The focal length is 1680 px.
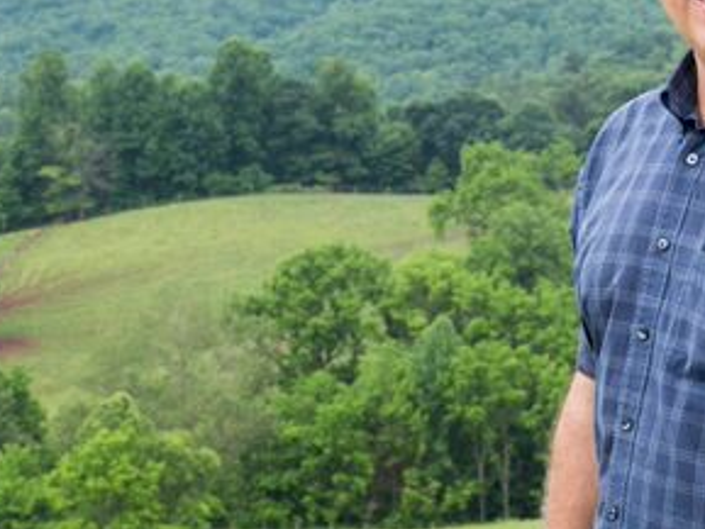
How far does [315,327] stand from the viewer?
228 feet

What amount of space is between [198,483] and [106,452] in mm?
4071

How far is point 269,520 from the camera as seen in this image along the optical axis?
59662 millimetres

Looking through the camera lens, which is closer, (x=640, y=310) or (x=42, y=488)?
(x=640, y=310)

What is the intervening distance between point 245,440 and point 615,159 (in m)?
58.2

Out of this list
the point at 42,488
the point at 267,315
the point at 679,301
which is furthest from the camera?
the point at 267,315

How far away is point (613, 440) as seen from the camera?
3.26 meters

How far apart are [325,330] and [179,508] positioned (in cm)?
1850

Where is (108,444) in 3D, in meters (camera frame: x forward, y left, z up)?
(50.89, 7.45, -5.52)

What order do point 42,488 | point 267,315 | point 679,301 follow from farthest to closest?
point 267,315 > point 42,488 > point 679,301

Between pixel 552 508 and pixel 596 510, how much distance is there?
11cm

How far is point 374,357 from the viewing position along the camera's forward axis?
215 ft

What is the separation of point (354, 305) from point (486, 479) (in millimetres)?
9644

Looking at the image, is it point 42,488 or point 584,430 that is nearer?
point 584,430

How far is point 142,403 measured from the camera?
62.6m

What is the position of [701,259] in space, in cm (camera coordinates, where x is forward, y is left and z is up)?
(307, -62, 1)

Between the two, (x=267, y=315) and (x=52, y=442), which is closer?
(x=52, y=442)

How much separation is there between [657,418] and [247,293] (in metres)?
69.8

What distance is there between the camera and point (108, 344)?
220 feet

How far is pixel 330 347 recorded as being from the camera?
230ft

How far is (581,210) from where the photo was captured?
3674mm

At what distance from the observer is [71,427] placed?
58739 millimetres

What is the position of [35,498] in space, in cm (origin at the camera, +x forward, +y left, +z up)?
(5342, 1021, -755)
